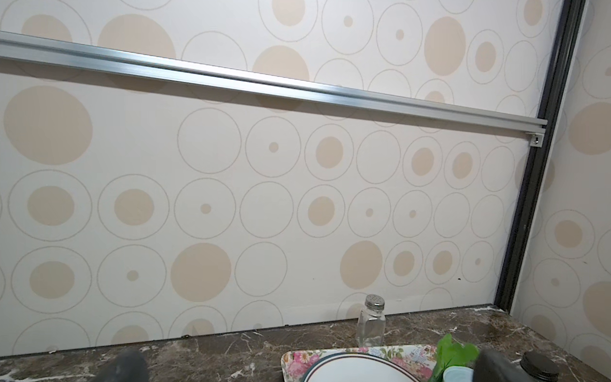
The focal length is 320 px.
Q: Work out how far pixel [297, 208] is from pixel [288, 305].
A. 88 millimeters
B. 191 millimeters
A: B
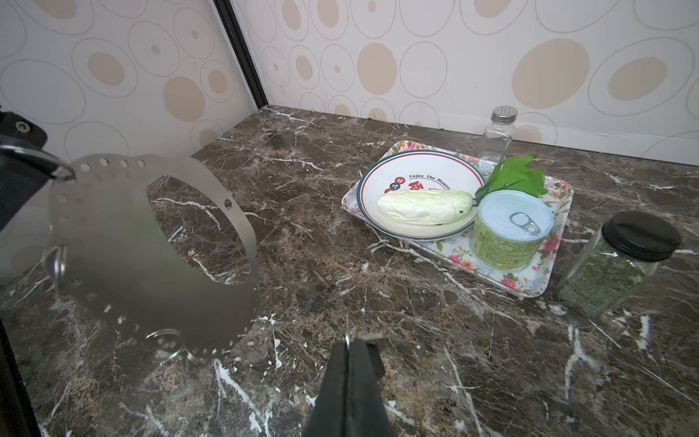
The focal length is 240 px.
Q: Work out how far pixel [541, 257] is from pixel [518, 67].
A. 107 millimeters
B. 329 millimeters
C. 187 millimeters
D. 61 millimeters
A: B
